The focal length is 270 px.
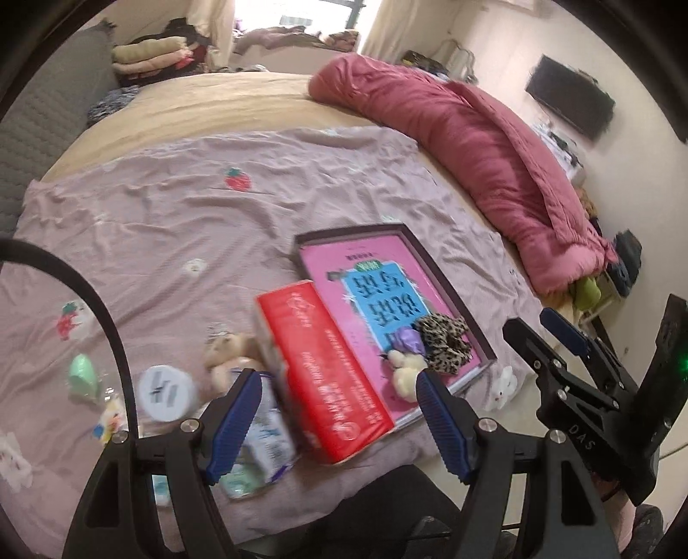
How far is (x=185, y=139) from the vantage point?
20.12 inches

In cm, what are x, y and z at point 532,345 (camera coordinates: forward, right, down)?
(13.4, 12.1, 2.9)

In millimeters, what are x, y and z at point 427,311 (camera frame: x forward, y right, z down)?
(413, 140, 19)

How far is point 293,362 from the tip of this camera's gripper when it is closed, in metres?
0.111

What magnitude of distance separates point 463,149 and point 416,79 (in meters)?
0.510

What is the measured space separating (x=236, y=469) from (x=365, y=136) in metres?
0.798

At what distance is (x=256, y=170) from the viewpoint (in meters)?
0.499

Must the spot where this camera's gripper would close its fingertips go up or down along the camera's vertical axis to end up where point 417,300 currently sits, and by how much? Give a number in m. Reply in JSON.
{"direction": "up", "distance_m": 0.034}

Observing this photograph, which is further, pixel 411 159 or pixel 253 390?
pixel 411 159

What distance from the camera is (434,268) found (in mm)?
447

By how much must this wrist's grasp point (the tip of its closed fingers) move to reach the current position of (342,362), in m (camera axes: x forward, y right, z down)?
(0.112, 0.002, 0.024)

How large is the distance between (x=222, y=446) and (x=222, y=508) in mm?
236

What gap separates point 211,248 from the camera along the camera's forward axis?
374mm

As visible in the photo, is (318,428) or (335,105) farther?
(335,105)

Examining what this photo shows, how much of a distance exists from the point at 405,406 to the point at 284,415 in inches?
5.93

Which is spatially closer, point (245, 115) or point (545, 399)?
point (545, 399)

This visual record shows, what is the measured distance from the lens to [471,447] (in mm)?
66

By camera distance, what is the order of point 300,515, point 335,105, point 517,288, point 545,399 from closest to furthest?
1. point 545,399
2. point 300,515
3. point 517,288
4. point 335,105

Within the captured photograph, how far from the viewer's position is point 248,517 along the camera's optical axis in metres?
0.206

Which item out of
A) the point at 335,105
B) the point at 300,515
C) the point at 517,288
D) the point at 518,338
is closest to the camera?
the point at 518,338

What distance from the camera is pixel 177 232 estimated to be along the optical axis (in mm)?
371

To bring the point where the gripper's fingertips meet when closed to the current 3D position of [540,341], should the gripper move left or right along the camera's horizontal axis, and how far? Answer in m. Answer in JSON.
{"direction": "right", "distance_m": 0.126}

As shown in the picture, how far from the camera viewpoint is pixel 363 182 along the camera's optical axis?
0.559 meters

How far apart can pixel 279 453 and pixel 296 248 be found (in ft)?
0.901

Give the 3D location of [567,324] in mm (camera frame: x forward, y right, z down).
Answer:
(164, 194, 21)

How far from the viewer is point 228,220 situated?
16.27 inches

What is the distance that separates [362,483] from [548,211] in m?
0.702
